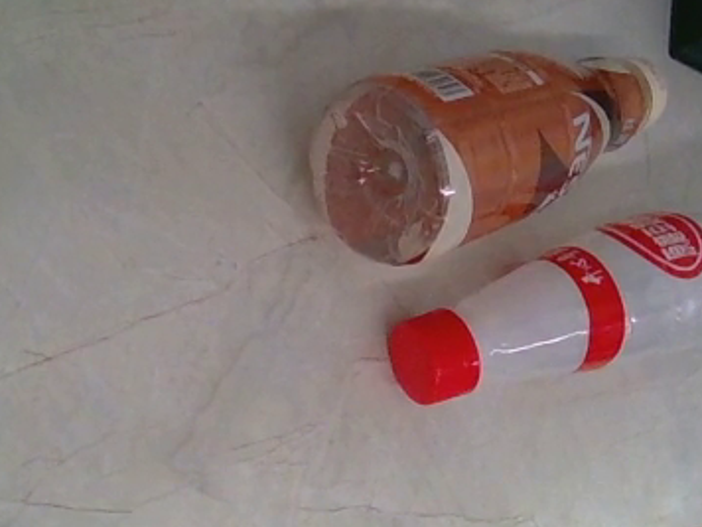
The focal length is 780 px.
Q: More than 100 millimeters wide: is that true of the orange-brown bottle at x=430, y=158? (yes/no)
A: No
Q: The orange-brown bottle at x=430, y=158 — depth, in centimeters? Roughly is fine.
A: 21 centimeters
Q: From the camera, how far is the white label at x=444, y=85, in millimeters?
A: 220 millimeters
